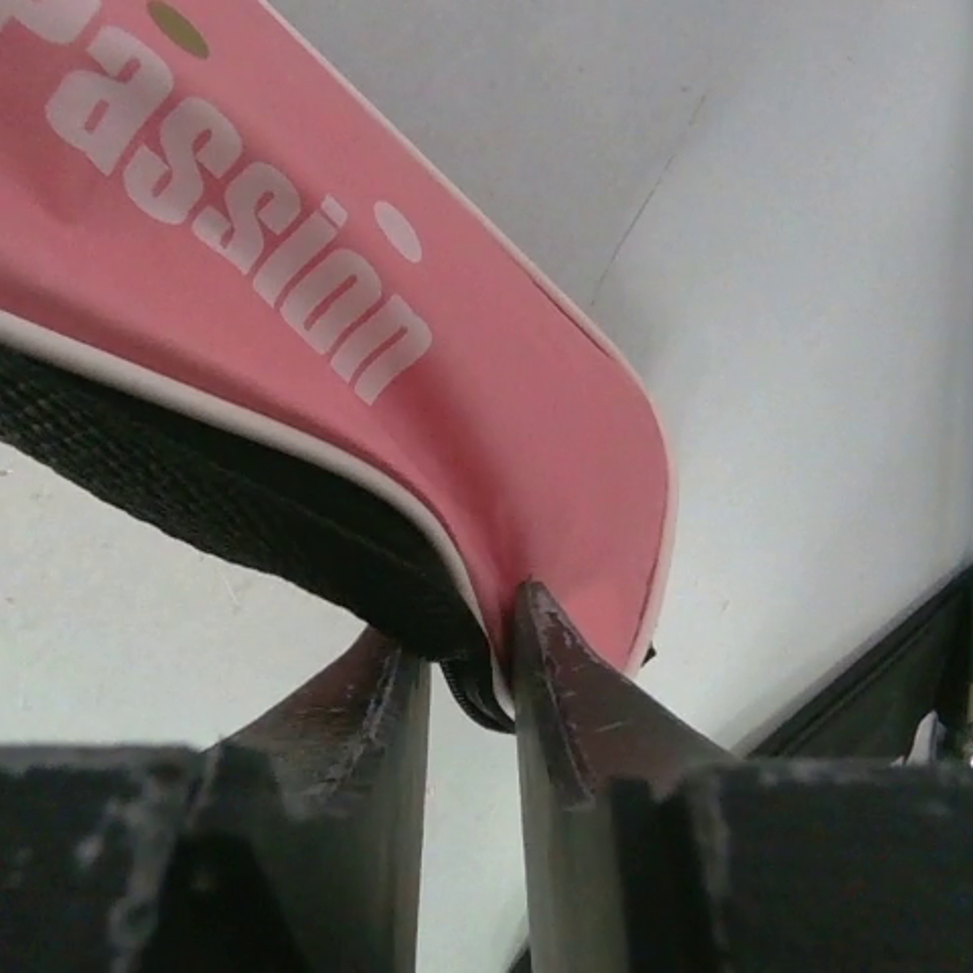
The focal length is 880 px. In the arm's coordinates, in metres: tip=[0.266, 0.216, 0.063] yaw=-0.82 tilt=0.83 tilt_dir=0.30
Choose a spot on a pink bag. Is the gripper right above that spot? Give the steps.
Pink bag: pixel (104, 171)
Spot straight below the gripper: (364, 531)
Error right in the picture ≈ -0.055 m
Error up in the picture ≈ 0.063 m
Picture right, in the arm's axes = (cos(yaw), sin(yaw)) = (cos(-0.82), sin(-0.82)) = (0.682, -0.731)
Picture up, in the arm's axes = (-sin(yaw), cos(yaw)) = (0.731, 0.682)
Move = error right × picture right + error up × picture up = -0.055 × (0.682, -0.731) + 0.063 × (0.731, 0.682) = (0.009, 0.083) m
Goal = tip + move = (0.266, 0.216) + (0.009, 0.083) = (0.275, 0.299) m
Length of the move = √(0.009² + 0.083²) = 0.083 m
Lined up (within 0.02 m)? 0.083 ≥ 0.02, so no
